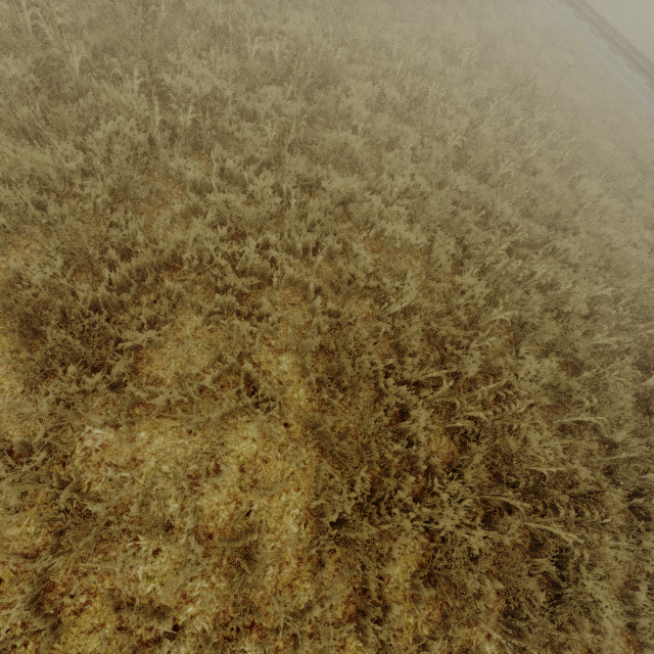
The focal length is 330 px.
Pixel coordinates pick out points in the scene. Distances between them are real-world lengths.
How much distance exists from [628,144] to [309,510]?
13.4 meters

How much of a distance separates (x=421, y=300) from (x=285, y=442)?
2.63 metres

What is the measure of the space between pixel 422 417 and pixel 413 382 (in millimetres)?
678

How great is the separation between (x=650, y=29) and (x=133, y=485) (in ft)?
98.6

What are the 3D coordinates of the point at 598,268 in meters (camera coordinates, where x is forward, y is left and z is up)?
(6.73, -5.58, 1.21)

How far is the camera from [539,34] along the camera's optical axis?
11180mm

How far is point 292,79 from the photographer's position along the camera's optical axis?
19.4ft

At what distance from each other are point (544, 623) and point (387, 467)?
2127 millimetres

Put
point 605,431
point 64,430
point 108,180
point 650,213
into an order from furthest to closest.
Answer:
point 650,213 > point 605,431 > point 108,180 > point 64,430

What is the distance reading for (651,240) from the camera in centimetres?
791

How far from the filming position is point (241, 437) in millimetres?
3408

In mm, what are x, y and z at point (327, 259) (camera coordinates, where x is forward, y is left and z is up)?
(4852, -8, 1008)

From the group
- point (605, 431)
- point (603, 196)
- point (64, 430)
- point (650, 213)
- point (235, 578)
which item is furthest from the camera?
point (650, 213)

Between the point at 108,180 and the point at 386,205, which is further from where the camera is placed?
the point at 386,205

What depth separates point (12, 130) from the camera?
151 inches

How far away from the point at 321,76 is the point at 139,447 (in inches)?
276

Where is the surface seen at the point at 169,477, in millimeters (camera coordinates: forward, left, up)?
(3109, 1501, -1433)

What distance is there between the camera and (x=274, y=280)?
4.06m

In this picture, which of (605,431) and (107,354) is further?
(605,431)

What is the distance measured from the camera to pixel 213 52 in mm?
4922

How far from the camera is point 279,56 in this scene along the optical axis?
5758 mm

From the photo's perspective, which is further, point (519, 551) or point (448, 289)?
point (448, 289)

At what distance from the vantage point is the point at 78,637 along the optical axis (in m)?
2.50
